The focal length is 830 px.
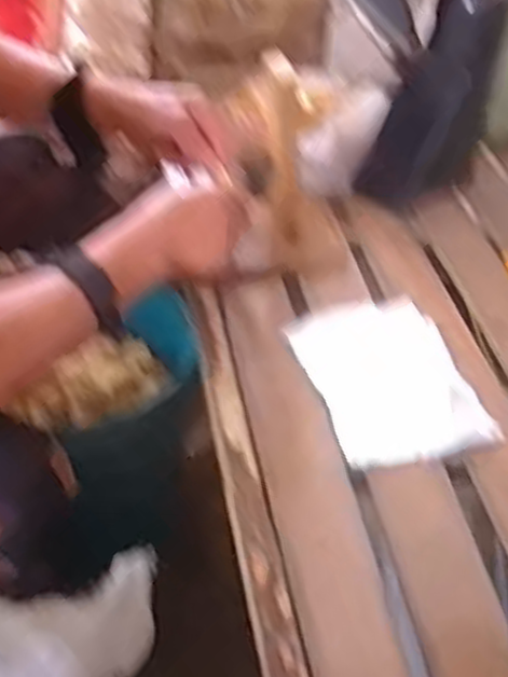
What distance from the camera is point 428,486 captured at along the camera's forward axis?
0.61 m

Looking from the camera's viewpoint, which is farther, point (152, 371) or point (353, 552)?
point (152, 371)

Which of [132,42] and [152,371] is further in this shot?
[132,42]

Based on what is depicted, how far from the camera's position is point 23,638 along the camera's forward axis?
22.55 inches

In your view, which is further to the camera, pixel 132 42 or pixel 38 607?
pixel 132 42

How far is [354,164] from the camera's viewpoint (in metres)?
0.88

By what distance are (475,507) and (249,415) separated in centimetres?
17.6

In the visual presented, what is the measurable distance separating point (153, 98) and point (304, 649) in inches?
19.52

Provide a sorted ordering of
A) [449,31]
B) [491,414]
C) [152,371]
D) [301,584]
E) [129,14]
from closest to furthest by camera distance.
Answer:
1. [301,584]
2. [491,414]
3. [449,31]
4. [152,371]
5. [129,14]

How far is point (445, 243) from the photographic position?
2.684 ft

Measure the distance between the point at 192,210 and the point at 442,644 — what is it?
1.199ft

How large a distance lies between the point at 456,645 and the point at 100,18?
91.9 centimetres

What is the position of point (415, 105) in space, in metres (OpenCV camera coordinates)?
(0.162, -0.234, 0.812)

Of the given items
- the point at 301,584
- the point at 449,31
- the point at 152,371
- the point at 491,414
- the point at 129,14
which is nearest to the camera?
the point at 301,584

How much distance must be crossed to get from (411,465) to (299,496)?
0.09 m

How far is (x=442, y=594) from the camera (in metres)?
0.55

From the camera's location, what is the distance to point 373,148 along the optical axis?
0.86m

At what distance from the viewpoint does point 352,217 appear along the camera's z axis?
33.21 inches

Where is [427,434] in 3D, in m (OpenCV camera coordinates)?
(0.133, 0.073, 0.638)

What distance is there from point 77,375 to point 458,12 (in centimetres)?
51.3

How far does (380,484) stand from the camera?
23.89 inches

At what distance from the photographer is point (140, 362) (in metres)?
0.87

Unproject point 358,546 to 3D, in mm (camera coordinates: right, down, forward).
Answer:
(69, 135, 555)
